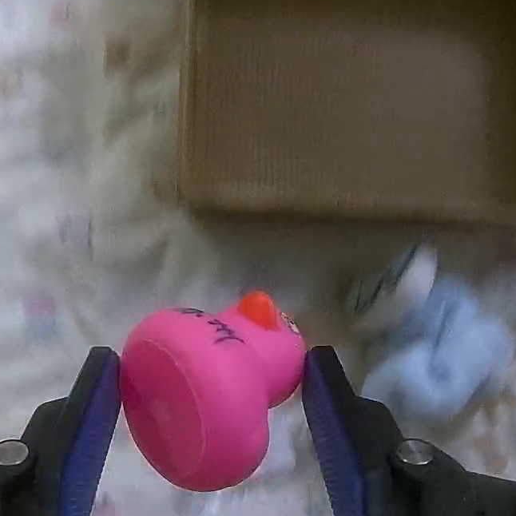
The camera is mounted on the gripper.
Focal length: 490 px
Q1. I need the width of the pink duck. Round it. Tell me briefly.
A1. That'd be about 4 cm.

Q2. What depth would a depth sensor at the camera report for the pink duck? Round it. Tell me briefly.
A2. It's about 9 cm away.

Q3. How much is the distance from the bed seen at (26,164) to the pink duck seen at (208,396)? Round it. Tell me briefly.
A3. Looks like 24 cm.

